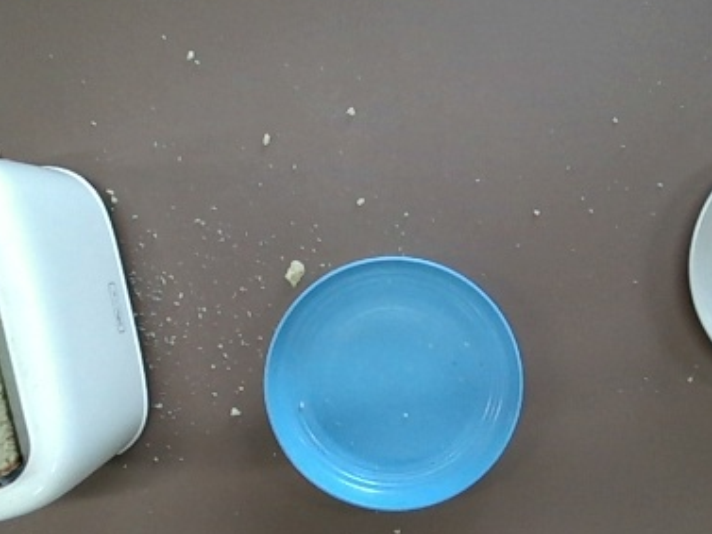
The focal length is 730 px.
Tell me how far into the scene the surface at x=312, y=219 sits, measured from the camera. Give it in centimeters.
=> 57.8
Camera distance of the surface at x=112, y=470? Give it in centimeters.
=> 59.0
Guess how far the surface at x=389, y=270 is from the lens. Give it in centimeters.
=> 56.4
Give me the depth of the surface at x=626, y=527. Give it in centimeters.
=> 58.2
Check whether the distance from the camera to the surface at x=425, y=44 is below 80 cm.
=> yep
